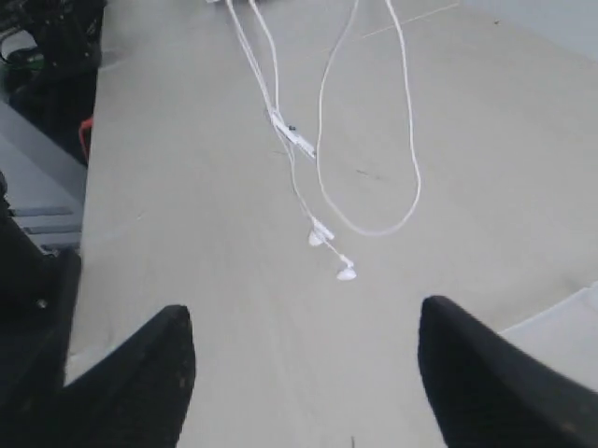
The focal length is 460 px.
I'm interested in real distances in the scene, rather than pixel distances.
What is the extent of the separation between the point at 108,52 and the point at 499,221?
98.7cm

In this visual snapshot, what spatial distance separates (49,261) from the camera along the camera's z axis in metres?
0.48

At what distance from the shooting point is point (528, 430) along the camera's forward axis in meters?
0.07

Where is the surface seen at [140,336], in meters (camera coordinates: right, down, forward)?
(-0.033, 0.028, 0.098)

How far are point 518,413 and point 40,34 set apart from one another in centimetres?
116.5

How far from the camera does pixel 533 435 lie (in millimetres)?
65

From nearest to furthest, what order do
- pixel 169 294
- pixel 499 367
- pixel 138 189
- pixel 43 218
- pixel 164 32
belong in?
1. pixel 499 367
2. pixel 169 294
3. pixel 138 189
4. pixel 164 32
5. pixel 43 218

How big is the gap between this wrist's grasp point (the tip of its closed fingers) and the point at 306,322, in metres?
0.30

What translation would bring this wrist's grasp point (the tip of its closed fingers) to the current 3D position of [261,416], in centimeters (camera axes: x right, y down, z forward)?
(-2.9, 12.7, 23.3)

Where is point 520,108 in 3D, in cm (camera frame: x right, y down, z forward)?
(27.6, -12.1, 57.5)

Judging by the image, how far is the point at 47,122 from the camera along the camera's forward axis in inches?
49.22

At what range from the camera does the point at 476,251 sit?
0.43 m

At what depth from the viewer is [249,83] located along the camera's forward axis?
0.80 meters

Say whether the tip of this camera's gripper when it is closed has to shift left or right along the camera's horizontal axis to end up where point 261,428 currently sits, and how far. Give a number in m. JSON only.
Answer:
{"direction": "left", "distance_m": 0.029}

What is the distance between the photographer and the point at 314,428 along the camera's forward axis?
0.34 metres

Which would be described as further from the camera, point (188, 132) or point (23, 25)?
point (23, 25)

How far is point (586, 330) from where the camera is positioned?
35.2 centimetres

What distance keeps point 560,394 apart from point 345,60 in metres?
0.77

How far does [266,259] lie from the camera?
0.48m

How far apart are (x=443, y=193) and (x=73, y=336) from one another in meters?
0.40

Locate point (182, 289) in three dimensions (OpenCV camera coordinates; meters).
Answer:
(-0.116, 0.085, 0.469)

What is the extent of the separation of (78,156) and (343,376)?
4.034 ft

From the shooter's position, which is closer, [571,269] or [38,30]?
[571,269]

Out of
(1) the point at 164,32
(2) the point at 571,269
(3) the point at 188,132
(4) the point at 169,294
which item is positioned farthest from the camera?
(1) the point at 164,32

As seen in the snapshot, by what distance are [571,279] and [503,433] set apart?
369mm

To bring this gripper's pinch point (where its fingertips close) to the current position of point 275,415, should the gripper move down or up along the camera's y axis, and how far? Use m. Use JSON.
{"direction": "down", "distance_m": 0.126}

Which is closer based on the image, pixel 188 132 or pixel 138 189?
pixel 138 189
